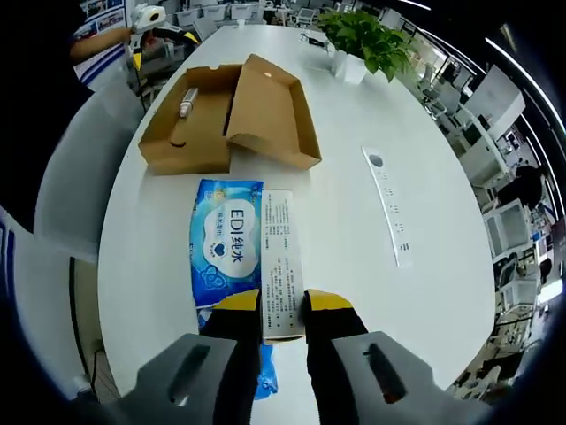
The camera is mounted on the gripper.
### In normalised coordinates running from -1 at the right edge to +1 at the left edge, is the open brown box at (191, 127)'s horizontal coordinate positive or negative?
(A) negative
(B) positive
(B)

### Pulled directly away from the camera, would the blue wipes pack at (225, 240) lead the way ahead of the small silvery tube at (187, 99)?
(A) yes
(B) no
(B)

